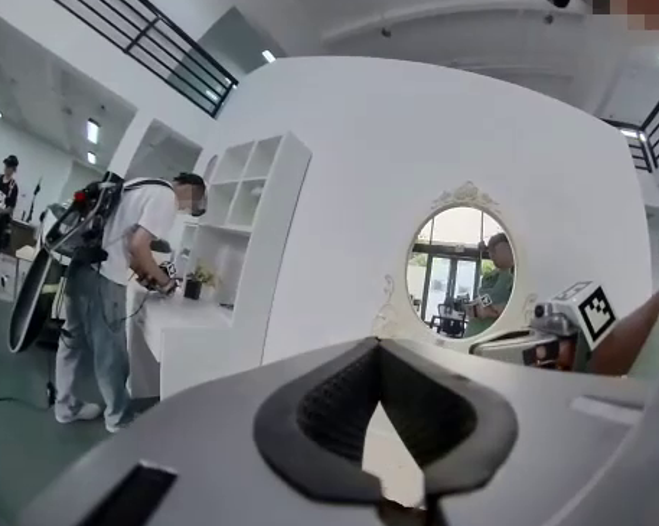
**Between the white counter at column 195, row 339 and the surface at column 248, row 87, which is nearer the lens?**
The white counter at column 195, row 339.

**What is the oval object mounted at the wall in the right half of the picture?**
It is a mirror with an ornate cream-coloured frame.

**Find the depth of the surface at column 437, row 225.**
88.6 centimetres.

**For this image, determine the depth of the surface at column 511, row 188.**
70.6 centimetres.

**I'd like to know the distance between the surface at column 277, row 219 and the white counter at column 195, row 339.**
76.3 centimetres.

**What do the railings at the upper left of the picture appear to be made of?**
Black-painted metal

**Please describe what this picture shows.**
The picture shows a bright, white-walled room seen from behind a dark gripper, with a person wearing a backpack-like apparatus leaning over a white desk with shelves on the left and an ornate mirror reflecting another person on the right.

